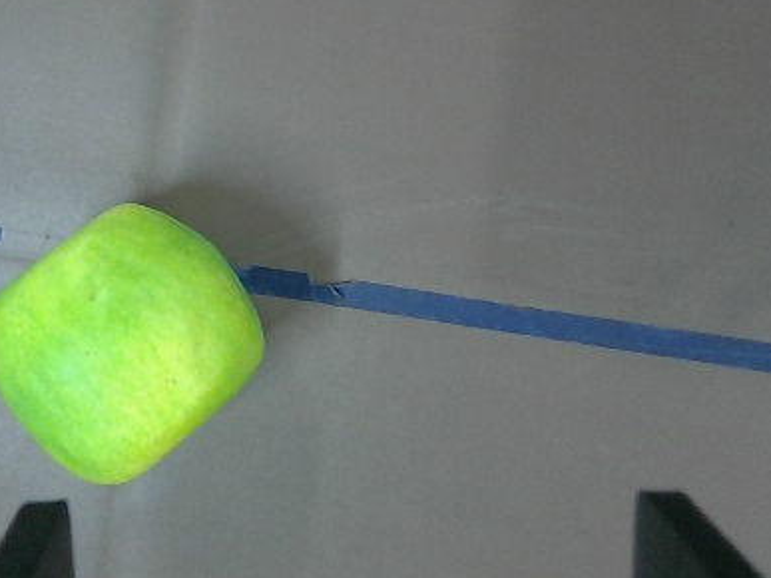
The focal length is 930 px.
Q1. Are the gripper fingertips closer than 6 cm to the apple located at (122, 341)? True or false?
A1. False

